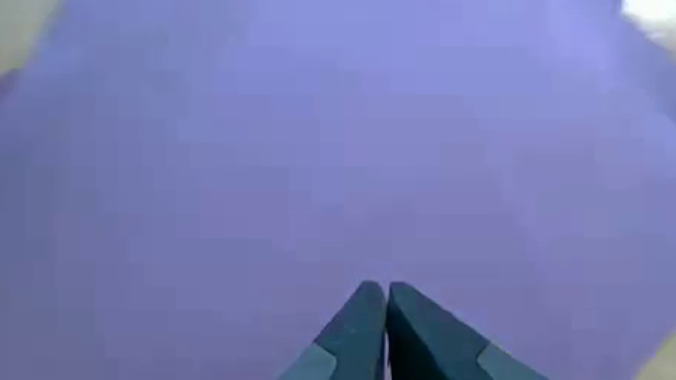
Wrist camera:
depth to point [60, 235] = 16.8 cm
measured depth of point [174, 352] = 15.7 cm
point [174, 352] to point [60, 235] straight line = 5.7 cm
farther from viewpoint point [48, 168] vs point [449, 27] = point [449, 27]
point [530, 47] distance to camera = 22.1 cm
measured depth of point [88, 72] = 19.2 cm
point [30, 211] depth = 17.0 cm
